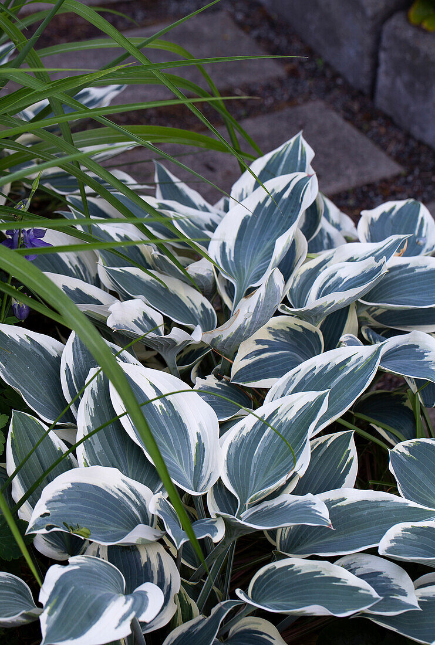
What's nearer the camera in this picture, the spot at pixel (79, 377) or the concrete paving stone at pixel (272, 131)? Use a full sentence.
From the camera's viewpoint, the closer of the spot at pixel (79, 377) and the concrete paving stone at pixel (272, 131) is the spot at pixel (79, 377).
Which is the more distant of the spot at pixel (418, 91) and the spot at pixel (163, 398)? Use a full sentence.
Of the two, the spot at pixel (418, 91) and the spot at pixel (163, 398), the farther is the spot at pixel (418, 91).
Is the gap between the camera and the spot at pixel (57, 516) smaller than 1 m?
Yes
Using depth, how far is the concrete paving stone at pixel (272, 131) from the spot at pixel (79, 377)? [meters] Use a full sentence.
Going straight from the concrete paving stone at pixel (272, 131) to the spot at pixel (79, 377) covers 0.924 m.
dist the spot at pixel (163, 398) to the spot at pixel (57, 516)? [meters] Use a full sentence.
The distance from the spot at pixel (163, 398) to the spot at pixel (57, 516) is 0.131 m.
